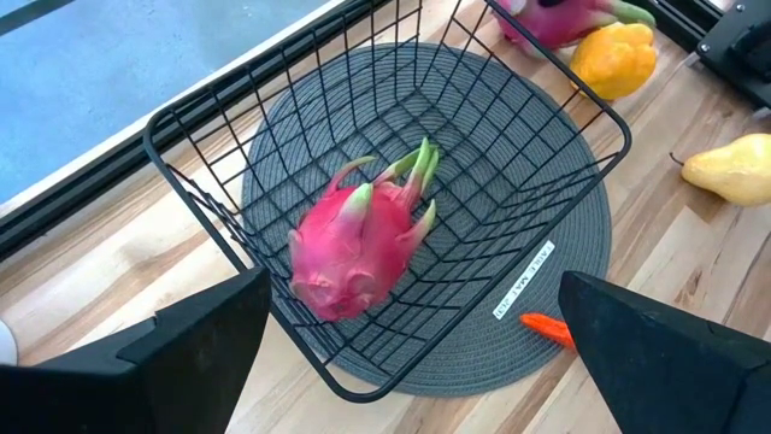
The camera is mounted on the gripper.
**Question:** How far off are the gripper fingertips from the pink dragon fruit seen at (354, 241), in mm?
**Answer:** Something like 165 mm.

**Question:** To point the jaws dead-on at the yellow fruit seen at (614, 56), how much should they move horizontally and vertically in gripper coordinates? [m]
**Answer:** To center the yellow fruit seen at (614, 56) on the tool axis, the gripper moves 0.229 m to the right and 0.079 m up.

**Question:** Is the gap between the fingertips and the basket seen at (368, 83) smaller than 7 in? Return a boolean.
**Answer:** false

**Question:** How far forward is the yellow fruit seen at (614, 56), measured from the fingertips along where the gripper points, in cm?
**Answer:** The yellow fruit seen at (614, 56): 34.8 cm.

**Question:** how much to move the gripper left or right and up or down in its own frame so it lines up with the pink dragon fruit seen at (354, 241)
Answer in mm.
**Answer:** Move 34 mm to the left and 51 mm down.

